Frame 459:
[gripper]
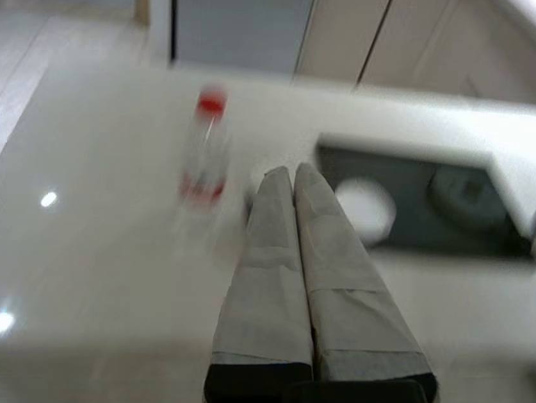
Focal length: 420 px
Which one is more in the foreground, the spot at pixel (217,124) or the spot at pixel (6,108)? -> The spot at pixel (217,124)
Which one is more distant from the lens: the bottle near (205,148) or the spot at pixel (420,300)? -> The spot at pixel (420,300)
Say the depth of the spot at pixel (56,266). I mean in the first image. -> 51.3 cm
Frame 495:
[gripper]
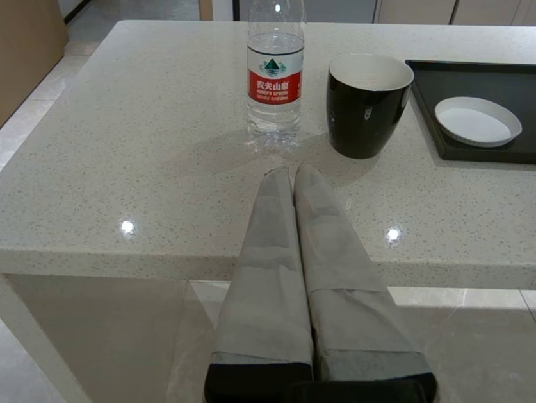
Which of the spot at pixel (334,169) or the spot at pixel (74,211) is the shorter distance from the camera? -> The spot at pixel (74,211)
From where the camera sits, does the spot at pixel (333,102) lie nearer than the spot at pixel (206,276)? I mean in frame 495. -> No
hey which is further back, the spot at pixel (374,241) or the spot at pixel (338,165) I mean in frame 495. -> The spot at pixel (338,165)
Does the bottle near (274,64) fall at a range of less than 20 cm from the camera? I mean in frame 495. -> No
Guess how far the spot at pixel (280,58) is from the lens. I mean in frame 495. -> 43.0 cm
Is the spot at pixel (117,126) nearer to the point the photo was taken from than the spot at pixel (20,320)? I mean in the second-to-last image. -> No
